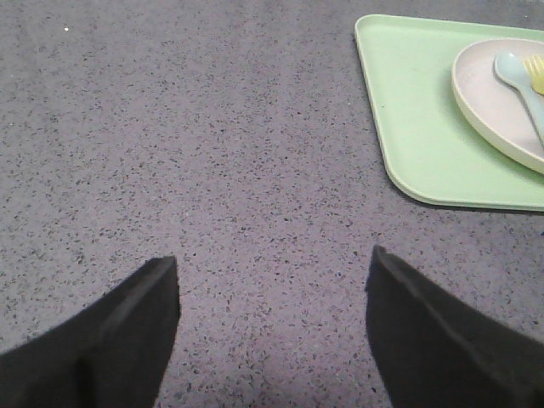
| measured distance the point at (336,320) to the point at (329,46) (cm) | 30.0 |
| distance from the plate located at (485,94) to the tray located at (416,110) (cm) | 7.8 |
| depth of the tray located at (416,110) (cm) | 38.5 |
| additional distance the point at (329,46) beyond the point at (336,320) (cm) | 19.4 |
